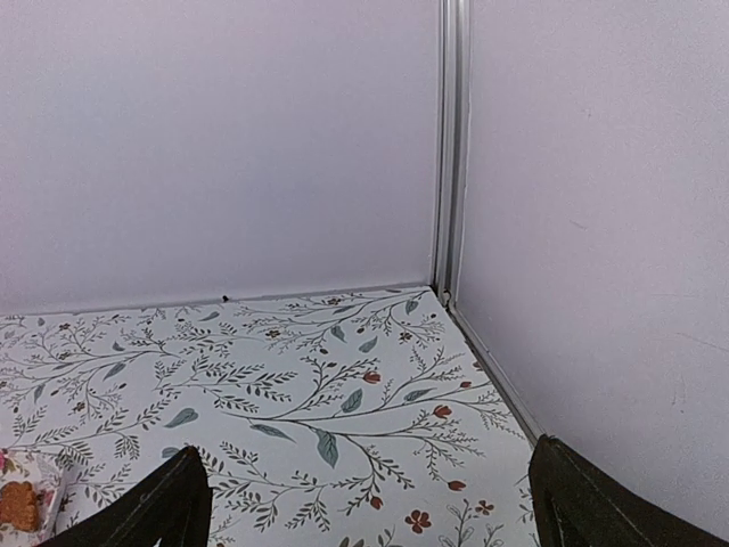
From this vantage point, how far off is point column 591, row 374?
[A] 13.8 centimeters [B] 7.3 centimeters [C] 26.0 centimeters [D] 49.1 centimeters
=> [C]
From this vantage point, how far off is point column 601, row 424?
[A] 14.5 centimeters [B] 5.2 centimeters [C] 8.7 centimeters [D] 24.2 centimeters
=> [D]
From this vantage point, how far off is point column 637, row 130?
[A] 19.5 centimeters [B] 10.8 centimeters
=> [A]
